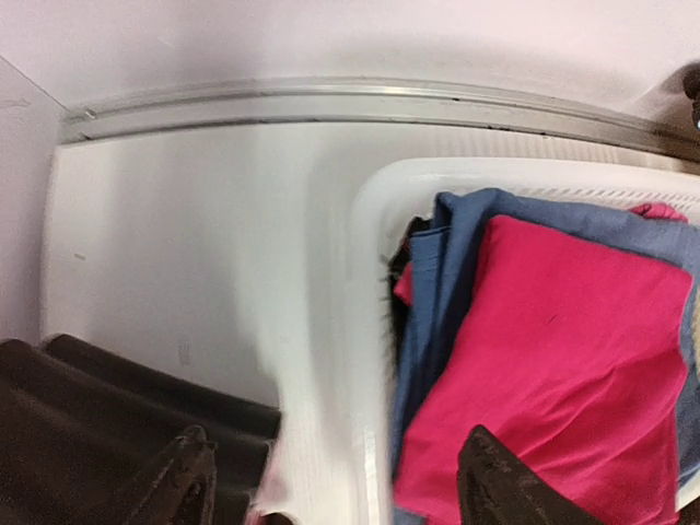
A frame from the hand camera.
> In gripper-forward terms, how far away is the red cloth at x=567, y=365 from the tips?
7.3 centimetres
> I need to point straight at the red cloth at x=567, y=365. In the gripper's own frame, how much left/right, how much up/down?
Right: 12.8 centimetres, down: 4.4 centimetres
